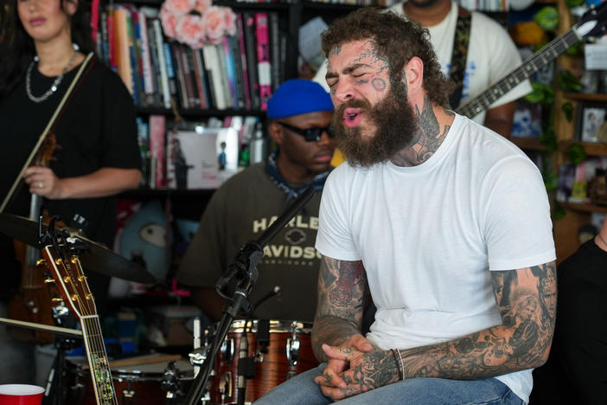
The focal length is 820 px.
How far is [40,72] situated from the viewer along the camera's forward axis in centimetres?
278

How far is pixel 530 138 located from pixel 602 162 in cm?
34

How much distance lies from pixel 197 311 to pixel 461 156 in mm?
2149

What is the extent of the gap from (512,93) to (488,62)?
0.18m

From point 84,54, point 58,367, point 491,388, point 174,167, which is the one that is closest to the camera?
point 491,388

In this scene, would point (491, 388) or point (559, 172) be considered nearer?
point (491, 388)

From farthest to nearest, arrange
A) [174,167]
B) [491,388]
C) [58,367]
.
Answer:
[174,167], [58,367], [491,388]

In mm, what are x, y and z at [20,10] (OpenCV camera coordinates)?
(-959, -649, 2766)

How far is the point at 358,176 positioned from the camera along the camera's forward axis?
1.90 m

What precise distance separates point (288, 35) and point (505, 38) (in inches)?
38.7

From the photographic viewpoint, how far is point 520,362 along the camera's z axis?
160 cm

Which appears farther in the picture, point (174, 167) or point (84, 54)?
point (174, 167)

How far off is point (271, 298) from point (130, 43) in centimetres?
145

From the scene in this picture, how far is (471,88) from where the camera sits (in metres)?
3.20

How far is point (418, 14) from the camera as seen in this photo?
320cm

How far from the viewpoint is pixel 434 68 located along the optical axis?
1.92 m

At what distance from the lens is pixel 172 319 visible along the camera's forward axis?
11.9 ft

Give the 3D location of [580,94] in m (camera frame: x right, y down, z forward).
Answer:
(1.26, -0.49, 3.70)

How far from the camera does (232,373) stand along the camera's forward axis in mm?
2121

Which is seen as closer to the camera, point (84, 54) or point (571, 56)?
point (84, 54)

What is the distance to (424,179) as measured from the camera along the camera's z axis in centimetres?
177

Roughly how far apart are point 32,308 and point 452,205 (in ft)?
4.67

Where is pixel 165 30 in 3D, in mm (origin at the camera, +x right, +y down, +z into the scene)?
(-596, -742, 3529)
